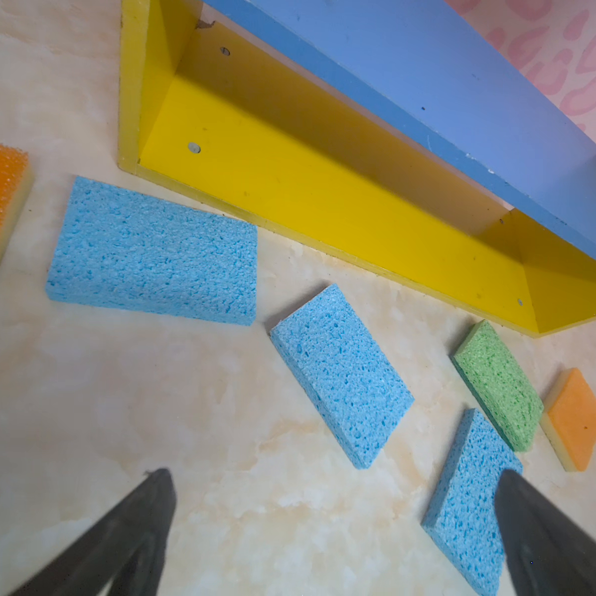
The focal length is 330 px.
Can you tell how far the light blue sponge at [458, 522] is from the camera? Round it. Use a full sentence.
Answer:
The estimated depth of the light blue sponge at [458, 522] from the camera is 27 centimeters.
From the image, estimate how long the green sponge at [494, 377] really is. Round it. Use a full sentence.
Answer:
The maximum extent of the green sponge at [494, 377] is roughly 12 centimeters.
